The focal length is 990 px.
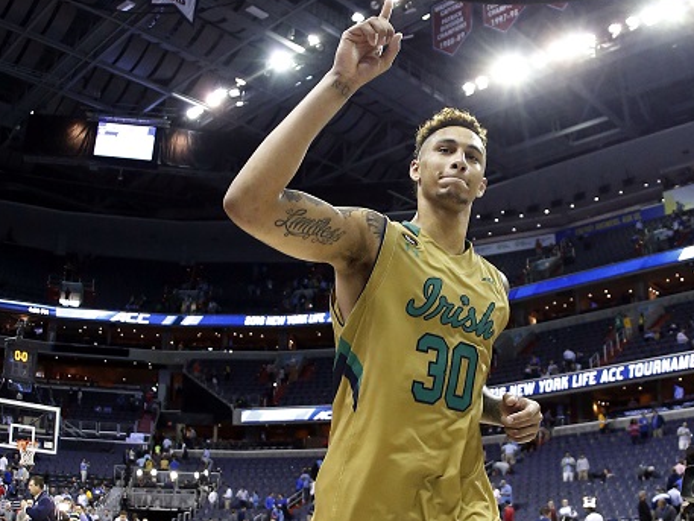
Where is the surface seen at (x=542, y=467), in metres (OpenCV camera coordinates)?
(6.25, 6.60, 31.84)

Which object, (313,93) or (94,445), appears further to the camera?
(94,445)

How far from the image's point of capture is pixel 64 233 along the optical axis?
50.9 meters

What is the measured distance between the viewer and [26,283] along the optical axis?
1873 inches

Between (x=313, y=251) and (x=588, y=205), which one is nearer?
(x=313, y=251)

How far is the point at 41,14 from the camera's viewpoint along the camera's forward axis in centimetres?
3296

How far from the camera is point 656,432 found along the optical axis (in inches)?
1212

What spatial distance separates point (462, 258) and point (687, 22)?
32.5 metres

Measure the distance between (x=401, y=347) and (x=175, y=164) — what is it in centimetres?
3538

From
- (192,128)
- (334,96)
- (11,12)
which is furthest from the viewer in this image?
(192,128)

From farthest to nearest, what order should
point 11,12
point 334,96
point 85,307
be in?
1. point 85,307
2. point 11,12
3. point 334,96

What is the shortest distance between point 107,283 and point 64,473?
14.1 meters

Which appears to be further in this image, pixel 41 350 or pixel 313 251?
pixel 41 350

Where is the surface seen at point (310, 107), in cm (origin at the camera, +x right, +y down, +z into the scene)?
(-10, -43, 279)

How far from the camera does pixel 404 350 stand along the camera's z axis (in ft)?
9.94

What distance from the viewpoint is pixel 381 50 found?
291 cm

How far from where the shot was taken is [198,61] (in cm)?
3548

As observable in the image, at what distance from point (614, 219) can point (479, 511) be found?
137 ft

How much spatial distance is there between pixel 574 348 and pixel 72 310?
913 inches

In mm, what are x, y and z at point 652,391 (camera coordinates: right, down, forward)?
(12048, 5159, 39524)

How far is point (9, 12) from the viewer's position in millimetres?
32982

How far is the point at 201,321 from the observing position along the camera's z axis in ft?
155

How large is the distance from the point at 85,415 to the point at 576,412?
2130 centimetres
